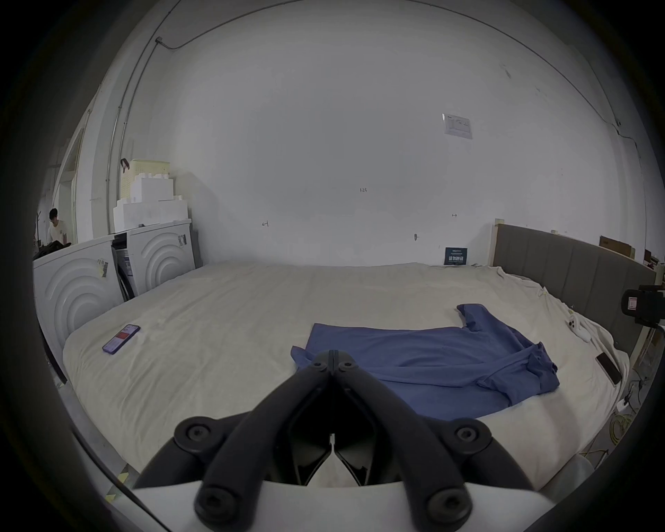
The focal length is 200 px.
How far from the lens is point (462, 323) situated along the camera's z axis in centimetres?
50.4

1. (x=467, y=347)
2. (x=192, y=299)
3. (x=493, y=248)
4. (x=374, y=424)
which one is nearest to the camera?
(x=374, y=424)

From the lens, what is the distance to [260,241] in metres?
1.269

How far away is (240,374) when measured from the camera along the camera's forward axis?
348 mm

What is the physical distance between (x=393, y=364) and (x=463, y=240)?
112.2 centimetres

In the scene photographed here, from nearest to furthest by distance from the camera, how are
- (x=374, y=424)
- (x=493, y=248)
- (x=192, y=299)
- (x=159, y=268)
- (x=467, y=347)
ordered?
(x=374, y=424), (x=467, y=347), (x=192, y=299), (x=159, y=268), (x=493, y=248)

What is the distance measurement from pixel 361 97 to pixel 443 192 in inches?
31.98

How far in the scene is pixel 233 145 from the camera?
1.101 m

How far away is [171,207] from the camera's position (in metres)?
1.004

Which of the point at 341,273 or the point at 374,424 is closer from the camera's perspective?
the point at 374,424

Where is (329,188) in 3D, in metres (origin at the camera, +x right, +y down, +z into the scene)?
(-0.021, -0.478, 1.136)

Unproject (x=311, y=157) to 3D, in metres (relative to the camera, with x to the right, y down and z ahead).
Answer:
(-0.137, -0.674, 1.092)

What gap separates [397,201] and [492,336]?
0.925 metres

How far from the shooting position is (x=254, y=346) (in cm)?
44.0

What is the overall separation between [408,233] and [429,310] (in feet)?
2.218

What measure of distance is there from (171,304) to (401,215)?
1277mm

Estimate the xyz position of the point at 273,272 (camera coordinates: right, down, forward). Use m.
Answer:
(-0.326, 0.029, 1.043)

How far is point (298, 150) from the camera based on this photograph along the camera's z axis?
108.5 centimetres

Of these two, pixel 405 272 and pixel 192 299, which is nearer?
pixel 192 299

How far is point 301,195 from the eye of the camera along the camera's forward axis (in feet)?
3.817

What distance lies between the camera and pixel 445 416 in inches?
9.29

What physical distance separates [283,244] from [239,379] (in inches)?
39.73

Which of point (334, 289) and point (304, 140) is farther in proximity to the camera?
point (304, 140)
